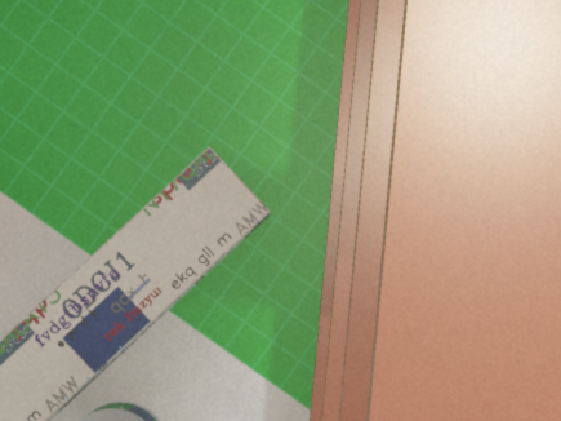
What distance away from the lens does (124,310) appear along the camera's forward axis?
2.753ft

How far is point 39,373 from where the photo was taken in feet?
2.745

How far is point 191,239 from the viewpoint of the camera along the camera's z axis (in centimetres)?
84.2

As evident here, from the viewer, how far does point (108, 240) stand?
0.841m

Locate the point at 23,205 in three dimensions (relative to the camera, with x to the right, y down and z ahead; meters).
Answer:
(-0.138, -0.002, 0.881)

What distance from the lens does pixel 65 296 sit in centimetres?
83.9

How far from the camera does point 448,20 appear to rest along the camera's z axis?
44.8 centimetres

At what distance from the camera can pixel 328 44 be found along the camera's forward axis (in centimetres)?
88.8

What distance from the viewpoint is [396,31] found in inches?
23.27

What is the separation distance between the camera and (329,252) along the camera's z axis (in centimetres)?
87.1
